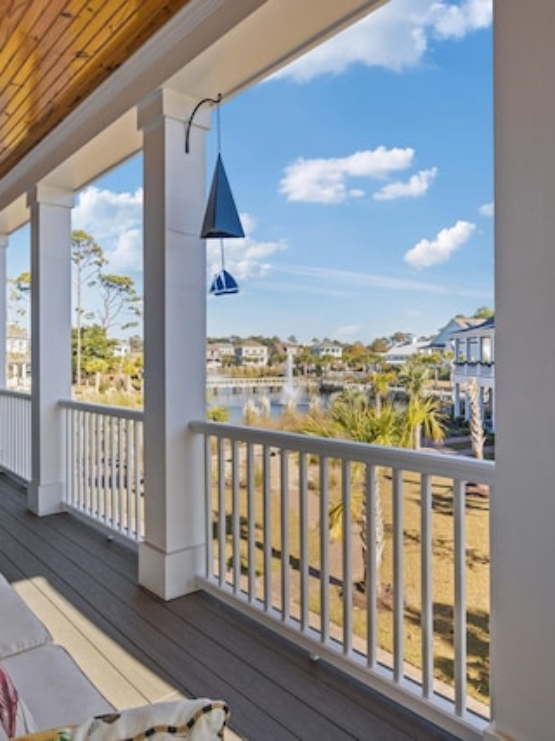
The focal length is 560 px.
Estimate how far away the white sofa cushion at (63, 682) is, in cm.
134.8
